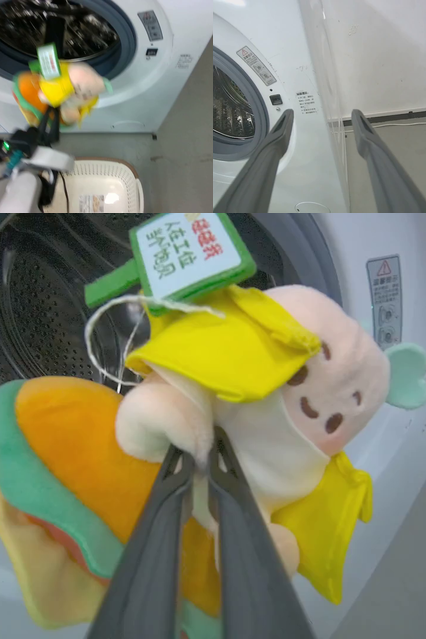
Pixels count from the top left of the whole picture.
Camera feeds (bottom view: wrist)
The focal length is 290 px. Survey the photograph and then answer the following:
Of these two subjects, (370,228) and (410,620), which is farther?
(410,620)

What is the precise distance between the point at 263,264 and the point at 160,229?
0.491 ft

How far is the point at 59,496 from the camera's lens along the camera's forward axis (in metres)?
0.09

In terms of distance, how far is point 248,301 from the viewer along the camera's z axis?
0.287 feet

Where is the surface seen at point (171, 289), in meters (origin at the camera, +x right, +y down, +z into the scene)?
(-0.014, -0.043, 0.090)

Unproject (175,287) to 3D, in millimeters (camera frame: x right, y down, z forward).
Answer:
(-12, -44, 90)

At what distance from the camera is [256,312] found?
0.276 feet

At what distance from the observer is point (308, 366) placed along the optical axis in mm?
97

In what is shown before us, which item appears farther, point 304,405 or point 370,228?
point 370,228

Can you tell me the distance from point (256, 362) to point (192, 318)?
1.02 inches

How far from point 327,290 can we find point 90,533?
214 mm

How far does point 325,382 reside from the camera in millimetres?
100

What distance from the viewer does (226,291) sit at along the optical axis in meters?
0.09

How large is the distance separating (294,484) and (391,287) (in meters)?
0.20

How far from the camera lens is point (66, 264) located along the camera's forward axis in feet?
1.53

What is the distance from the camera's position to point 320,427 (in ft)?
0.34

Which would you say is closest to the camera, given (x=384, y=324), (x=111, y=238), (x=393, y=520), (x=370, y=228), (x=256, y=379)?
(x=256, y=379)
